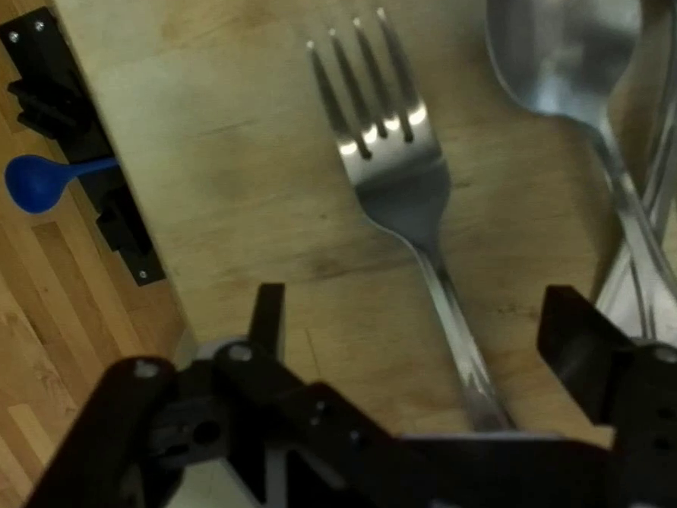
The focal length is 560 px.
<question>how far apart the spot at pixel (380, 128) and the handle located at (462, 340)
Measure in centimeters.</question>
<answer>7.7 cm</answer>
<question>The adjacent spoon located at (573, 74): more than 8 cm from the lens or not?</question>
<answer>yes</answer>
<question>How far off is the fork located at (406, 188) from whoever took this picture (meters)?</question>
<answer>0.162 m</answer>
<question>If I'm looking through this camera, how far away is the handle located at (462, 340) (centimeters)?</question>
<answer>18.8 cm</answer>
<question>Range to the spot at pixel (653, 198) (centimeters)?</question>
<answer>16.2 cm</answer>
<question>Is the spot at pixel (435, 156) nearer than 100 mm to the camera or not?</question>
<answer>no</answer>
